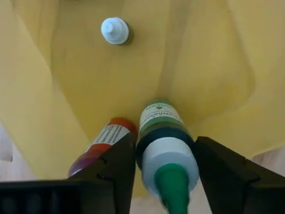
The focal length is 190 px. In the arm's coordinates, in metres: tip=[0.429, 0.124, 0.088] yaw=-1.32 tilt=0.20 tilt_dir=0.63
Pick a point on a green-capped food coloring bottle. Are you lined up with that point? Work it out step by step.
Green-capped food coloring bottle: at (164, 145)
Going straight down, the gripper lands at: (168, 142)
Gap right in the image ~ -0.002 m
Gap up in the image ~ 0.005 m
Image right, in the arm's axes = (cos(yaw), sin(yaw)) = (cos(-1.32), sin(-1.32)) = (0.248, -0.969)
Image up, in the arm's axes = (-sin(yaw), cos(yaw)) = (0.969, 0.248)
Move = gap right * image right + gap up * image up = -0.002 * (0.248, -0.969) + 0.005 * (0.969, 0.248) = (0.004, 0.003) m
Target = tip + move = (0.429, 0.124) + (0.004, 0.003) = (0.433, 0.127) m
Distance to move = sqrt(0.004**2 + 0.003**2) = 0.005 m
Lined up (within 0.02 m)? 0.005 < 0.02, so yes
